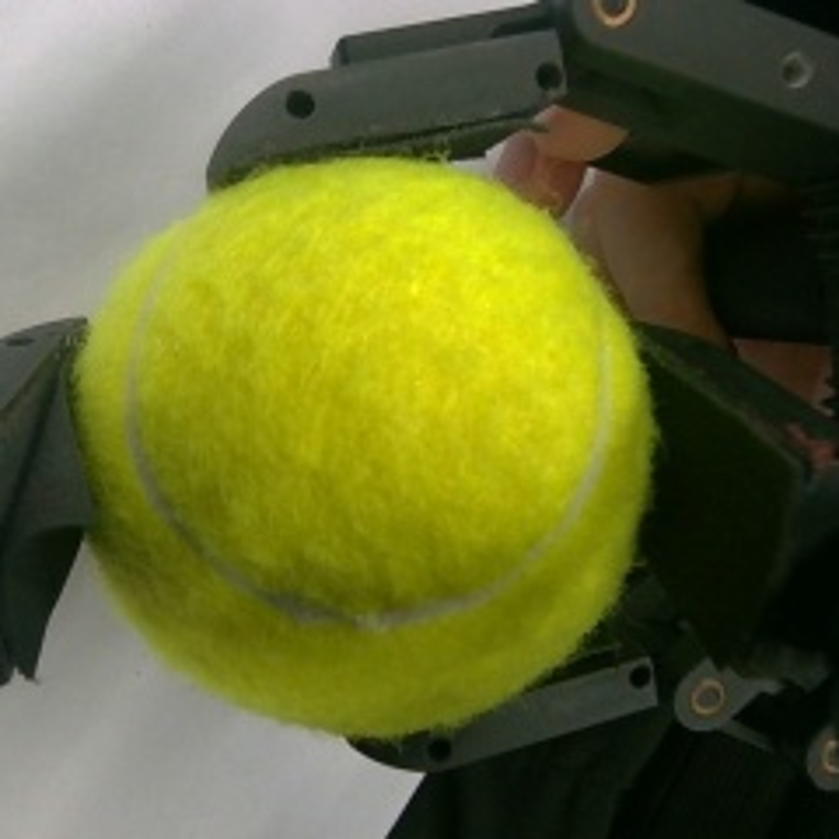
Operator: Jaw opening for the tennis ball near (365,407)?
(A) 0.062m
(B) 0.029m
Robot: (A) 0.062m
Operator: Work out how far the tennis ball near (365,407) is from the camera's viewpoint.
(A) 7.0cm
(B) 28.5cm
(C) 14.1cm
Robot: (A) 7.0cm
